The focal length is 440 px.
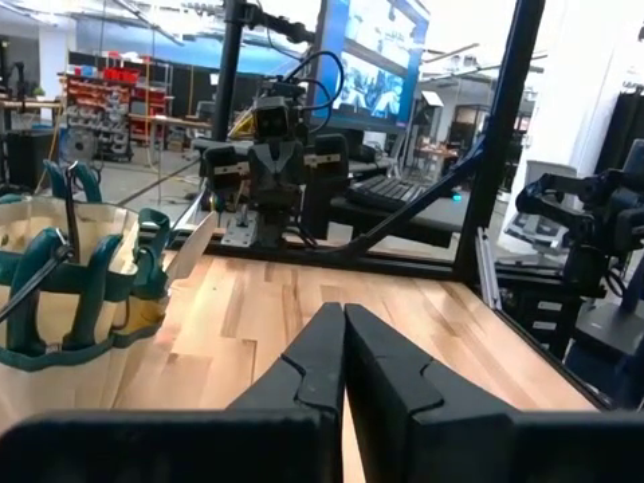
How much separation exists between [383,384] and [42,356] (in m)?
0.292

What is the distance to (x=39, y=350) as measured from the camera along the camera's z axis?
279mm

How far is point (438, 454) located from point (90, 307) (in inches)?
11.65

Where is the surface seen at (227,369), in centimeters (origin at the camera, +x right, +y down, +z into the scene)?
(-12.3, 16.6, 55.7)

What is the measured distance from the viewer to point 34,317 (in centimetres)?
27.1

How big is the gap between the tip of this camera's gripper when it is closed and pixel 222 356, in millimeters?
514

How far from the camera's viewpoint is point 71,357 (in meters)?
0.294

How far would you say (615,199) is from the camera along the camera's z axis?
2.709ft

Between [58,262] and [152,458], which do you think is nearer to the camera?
[152,458]

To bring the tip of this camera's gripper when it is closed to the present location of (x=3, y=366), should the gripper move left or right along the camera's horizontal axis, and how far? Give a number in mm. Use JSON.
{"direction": "left", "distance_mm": 220}

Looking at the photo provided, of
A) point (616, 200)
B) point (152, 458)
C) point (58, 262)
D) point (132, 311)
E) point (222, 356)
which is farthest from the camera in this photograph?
point (616, 200)

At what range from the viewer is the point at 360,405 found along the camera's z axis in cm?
8.7

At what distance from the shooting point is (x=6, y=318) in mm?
262

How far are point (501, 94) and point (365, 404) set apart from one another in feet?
2.437

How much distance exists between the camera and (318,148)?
1.991 ft

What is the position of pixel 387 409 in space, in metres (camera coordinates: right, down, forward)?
(0.010, 0.027, 0.069)

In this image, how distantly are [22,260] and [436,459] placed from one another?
0.947 feet

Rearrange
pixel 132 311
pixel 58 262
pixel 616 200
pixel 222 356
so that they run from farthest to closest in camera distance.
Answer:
pixel 616 200, pixel 222 356, pixel 132 311, pixel 58 262

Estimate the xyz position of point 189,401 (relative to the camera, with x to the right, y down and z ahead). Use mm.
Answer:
(-151, 183, 486)

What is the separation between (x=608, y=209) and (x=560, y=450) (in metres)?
0.957

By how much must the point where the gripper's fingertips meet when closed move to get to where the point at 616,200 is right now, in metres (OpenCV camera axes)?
(0.541, -0.096, 0.715)

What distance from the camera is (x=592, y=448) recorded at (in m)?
0.037

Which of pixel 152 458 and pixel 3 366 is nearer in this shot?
pixel 152 458

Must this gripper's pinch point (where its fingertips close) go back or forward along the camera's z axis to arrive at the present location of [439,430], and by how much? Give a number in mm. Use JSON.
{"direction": "back", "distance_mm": 58}

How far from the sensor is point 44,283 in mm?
268

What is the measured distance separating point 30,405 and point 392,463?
1.080ft

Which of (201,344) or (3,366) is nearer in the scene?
(3,366)
